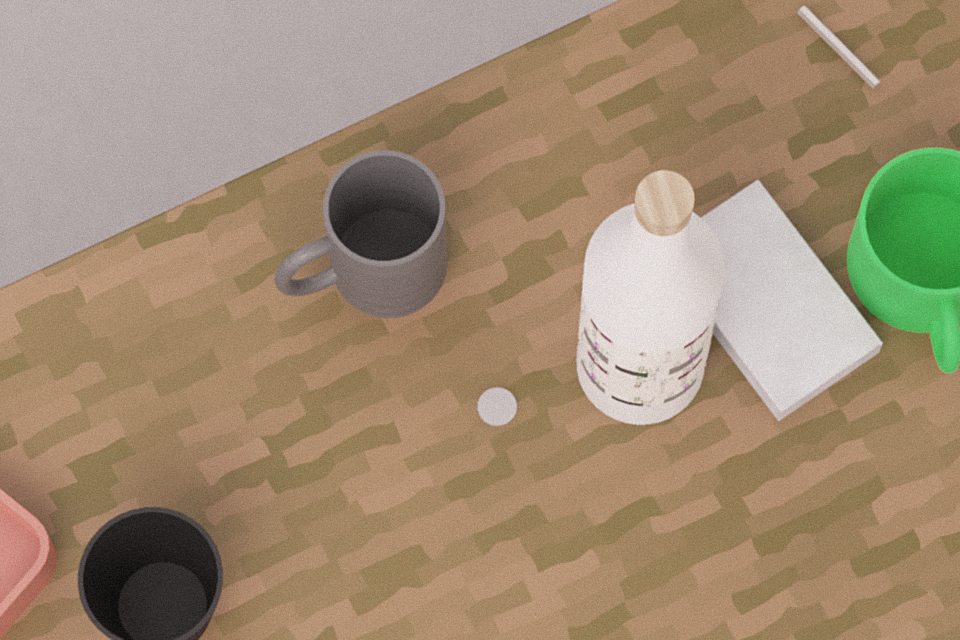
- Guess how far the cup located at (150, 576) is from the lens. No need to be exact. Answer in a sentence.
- As far as I can tell, the cup located at (150, 576) is 2.0 m from the camera.
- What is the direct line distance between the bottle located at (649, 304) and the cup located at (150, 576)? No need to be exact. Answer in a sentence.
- The estimated distance from the cup located at (150, 576) to the bottle located at (649, 304) is 0.4 m.
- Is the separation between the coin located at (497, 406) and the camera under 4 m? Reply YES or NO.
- YES
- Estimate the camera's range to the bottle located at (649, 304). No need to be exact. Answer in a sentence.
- The distance between the camera and the bottle located at (649, 304) comes out to 1.8 m.
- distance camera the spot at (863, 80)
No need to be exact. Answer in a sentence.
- The camera is separated from the spot at (863, 80) by 2.1 m.
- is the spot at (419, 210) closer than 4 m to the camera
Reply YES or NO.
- YES
